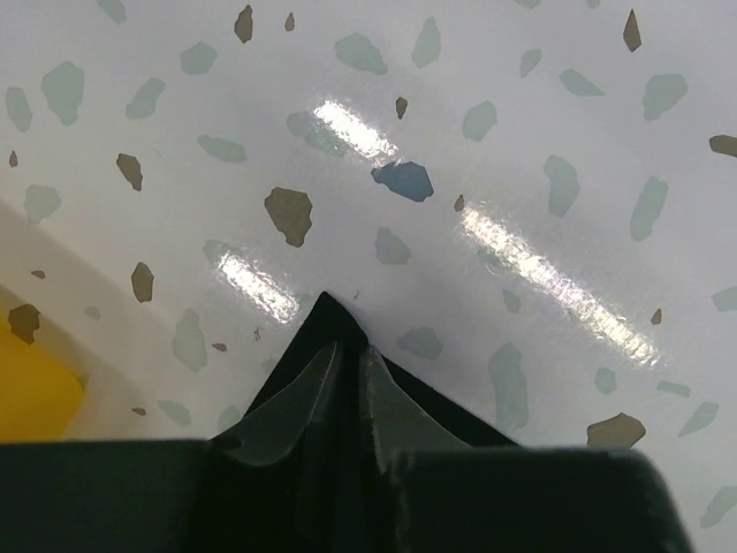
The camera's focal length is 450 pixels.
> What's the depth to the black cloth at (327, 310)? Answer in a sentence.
The camera sees the black cloth at (327, 310) at a depth of 151 millimeters.
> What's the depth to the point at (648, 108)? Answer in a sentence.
The camera sees the point at (648, 108) at a depth of 131 millimeters.
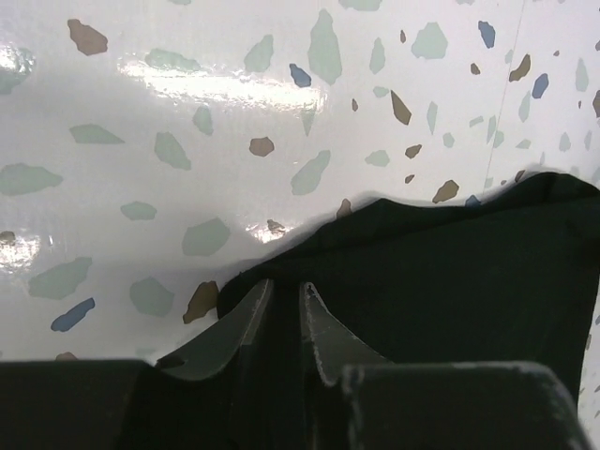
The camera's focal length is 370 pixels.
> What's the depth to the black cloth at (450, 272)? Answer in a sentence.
The camera sees the black cloth at (450, 272) at a depth of 204 millimeters.
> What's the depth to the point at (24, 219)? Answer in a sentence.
The camera sees the point at (24, 219) at a depth of 116 millimeters.
